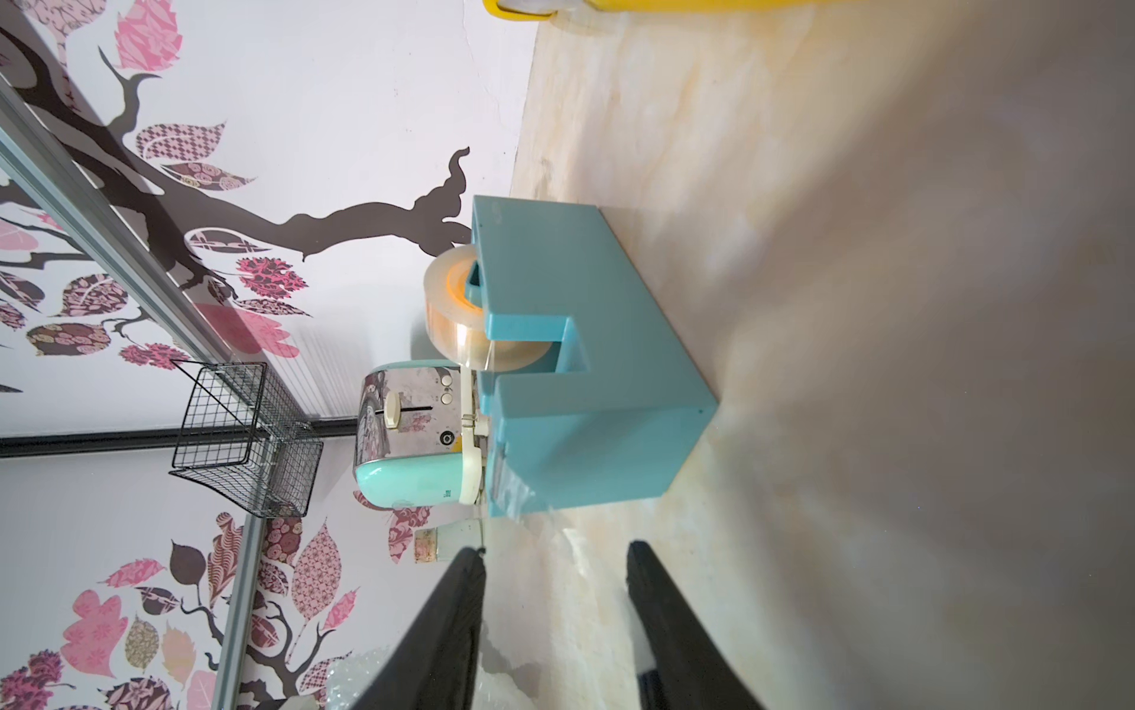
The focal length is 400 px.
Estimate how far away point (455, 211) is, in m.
0.501
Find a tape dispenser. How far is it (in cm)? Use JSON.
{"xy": [583, 370], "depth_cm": 11.0}
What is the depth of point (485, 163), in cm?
45.1
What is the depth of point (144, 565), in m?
0.774
